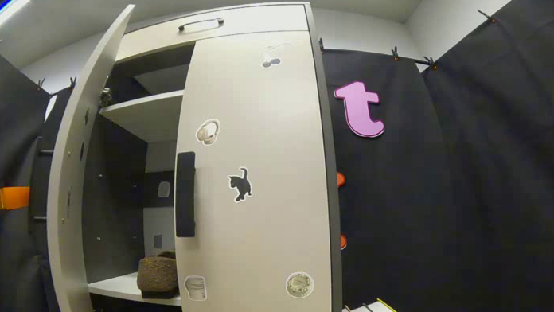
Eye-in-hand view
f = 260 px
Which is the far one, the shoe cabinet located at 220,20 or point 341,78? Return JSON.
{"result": "point 341,78"}

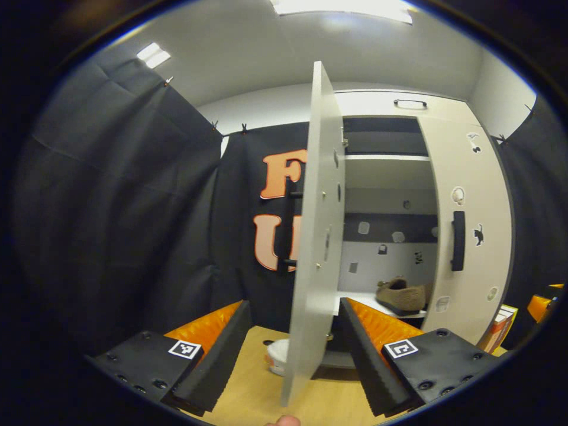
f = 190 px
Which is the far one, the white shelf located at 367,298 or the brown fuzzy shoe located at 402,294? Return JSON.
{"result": "white shelf"}

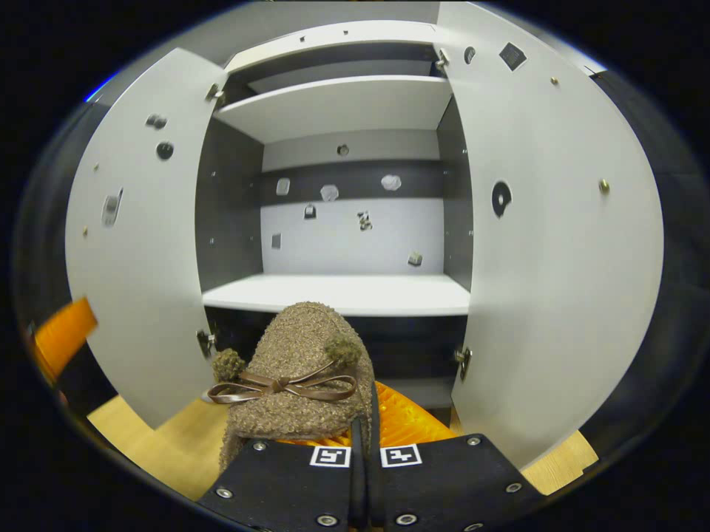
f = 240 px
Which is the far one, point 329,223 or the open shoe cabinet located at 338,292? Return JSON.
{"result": "point 329,223"}

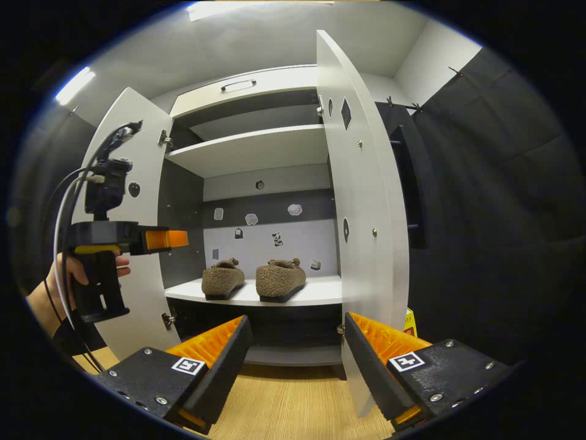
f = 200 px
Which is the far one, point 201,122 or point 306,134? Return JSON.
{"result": "point 201,122"}

